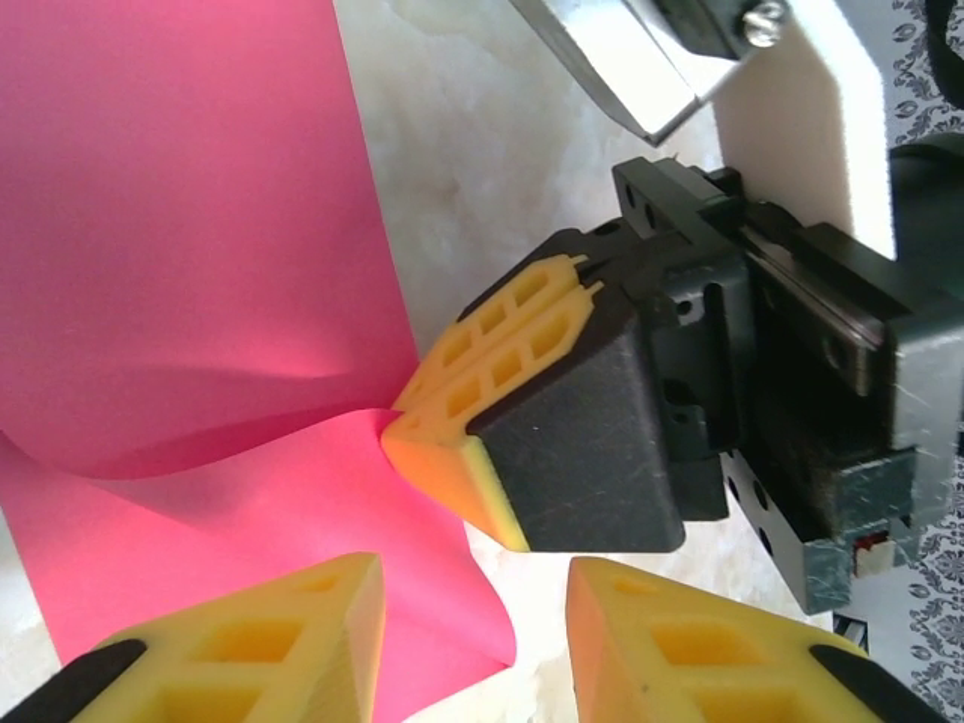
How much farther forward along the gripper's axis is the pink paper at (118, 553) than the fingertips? 1.9 cm
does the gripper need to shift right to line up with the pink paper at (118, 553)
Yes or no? no
